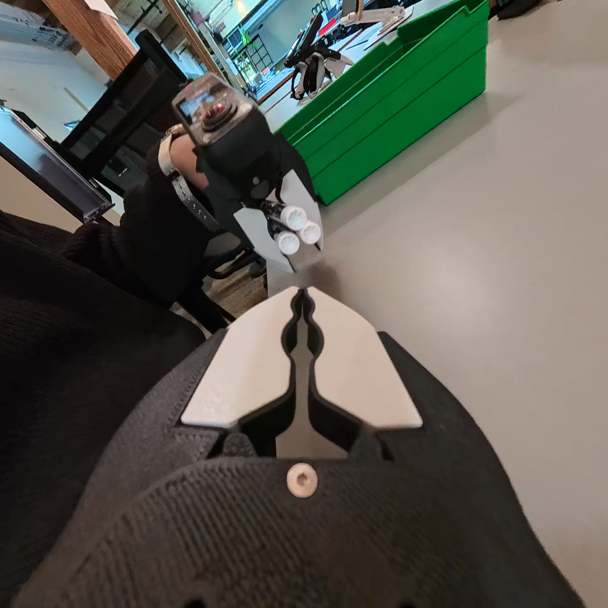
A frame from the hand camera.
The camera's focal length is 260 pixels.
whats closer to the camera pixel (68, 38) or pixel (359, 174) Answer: Pixel (359, 174).
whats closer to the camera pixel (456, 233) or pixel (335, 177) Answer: Pixel (456, 233).
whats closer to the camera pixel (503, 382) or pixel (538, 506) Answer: Pixel (538, 506).
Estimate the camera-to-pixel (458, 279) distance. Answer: ~0.202 meters.
